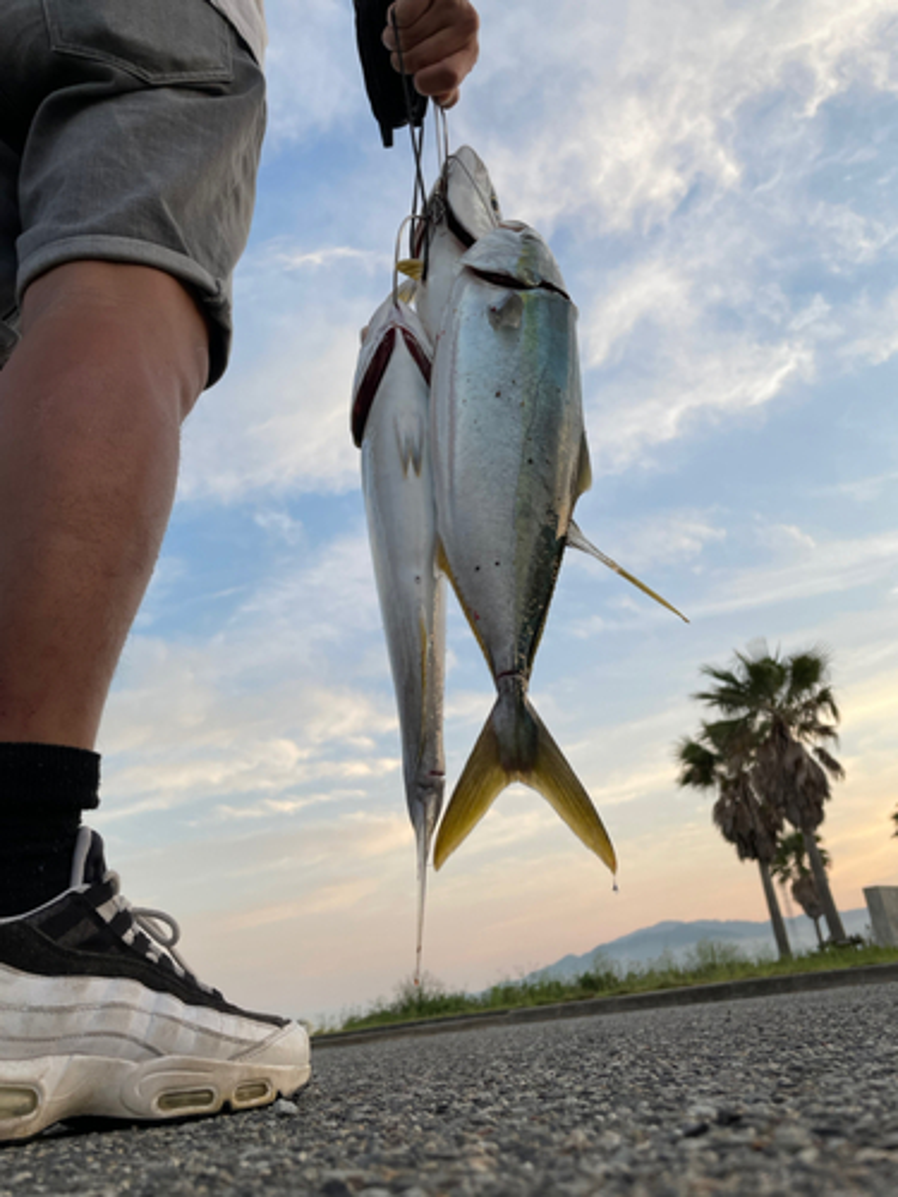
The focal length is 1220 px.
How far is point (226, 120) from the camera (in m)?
0.691
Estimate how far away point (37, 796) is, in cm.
54.3
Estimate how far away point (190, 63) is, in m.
0.686
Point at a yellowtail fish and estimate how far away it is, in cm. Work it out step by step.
Location: (405, 549)
Endpoints: (386, 300), (420, 965)
Span in pixels = sqrt((420 - 386)**2 + (965 - 300)**2) = 666 px
Actual span ~ 45.0 cm
Depth = focal length * actual span / span in pixels = 1220 * 45.0 / 666 = 82.4 cm
